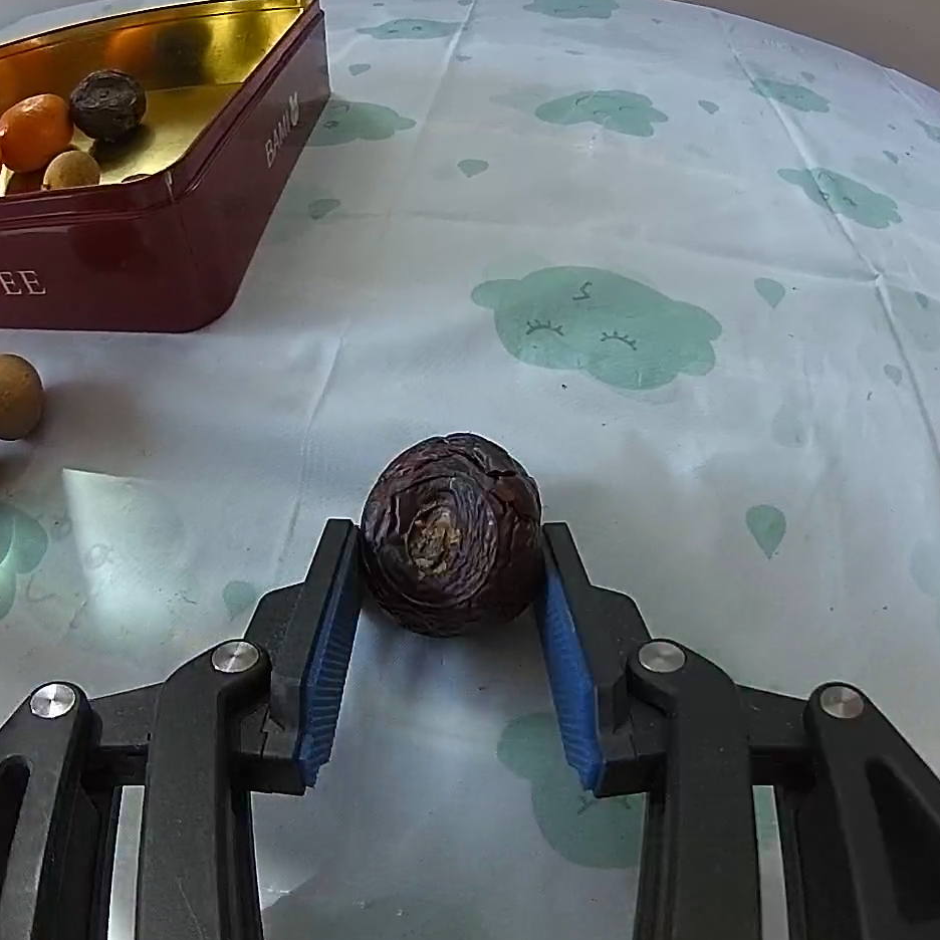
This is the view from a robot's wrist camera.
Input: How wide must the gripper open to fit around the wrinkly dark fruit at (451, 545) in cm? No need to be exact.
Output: 3 cm.
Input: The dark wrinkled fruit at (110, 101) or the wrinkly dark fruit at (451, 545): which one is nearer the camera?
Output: The wrinkly dark fruit.
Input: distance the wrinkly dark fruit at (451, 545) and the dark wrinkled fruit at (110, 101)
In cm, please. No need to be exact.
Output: 26 cm.
